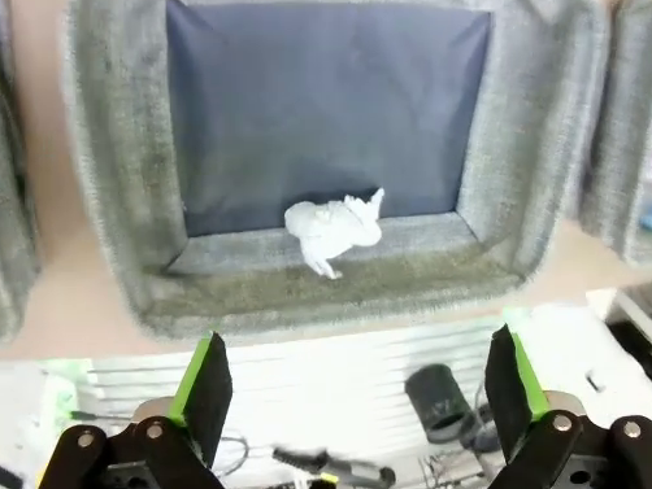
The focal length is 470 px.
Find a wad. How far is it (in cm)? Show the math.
Location: (334, 230)
Opposite edges: (298, 243), (380, 230)
Size in the image = sqrt((380 - 298)^2 + (243 - 230)^2) = 83 px
True size ≈ 5.6 cm
Distance = focal length * true size / size in the image = 470 * 5.6 / 83 = 31.7 cm
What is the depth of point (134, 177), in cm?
27.8
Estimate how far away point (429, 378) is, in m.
0.68
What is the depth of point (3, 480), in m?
0.36
